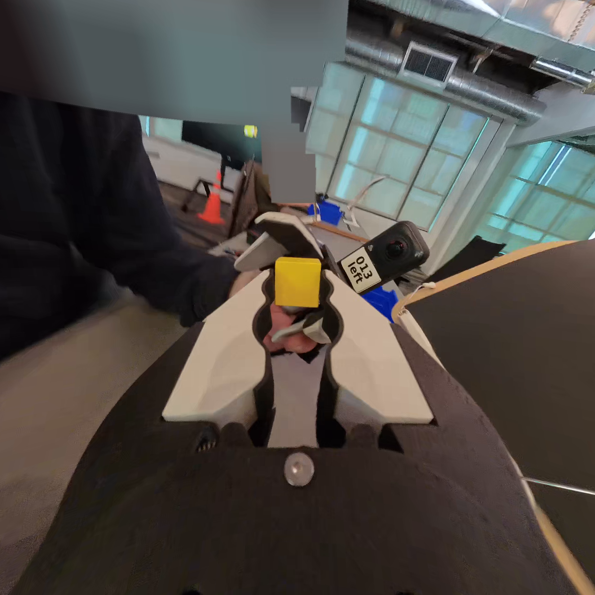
Q: Estimate depth: the spot at pixel x=536, y=253. Answer in m. No need to be exact.
A: 0.3
Q: How far does the camera sit from the spot at pixel x=516, y=97? Answer in m. No need to be exact.
A: 3.6
Q: What is the distance between the camera and the spot at pixel x=588, y=46? Answer in m. No need to be exact.
A: 2.3
Q: What's the length of the vector from the spot at pixel x=459, y=534 to the spot at pixel x=577, y=185? Answer in m. No need to be exact.
A: 6.8
Q: Pick the nearer of the spot at pixel x=365, y=127 and the spot at pixel x=459, y=534.
A: spot at pixel x=459, y=534
Q: depth check: the spot at pixel x=577, y=185 beyond the spot at pixel x=530, y=274? (yes/no)
A: Yes
Q: how far away is the spot at pixel x=530, y=274 from the spot at pixel x=516, y=97
Answer in m. No need to be exact.
A: 5.2
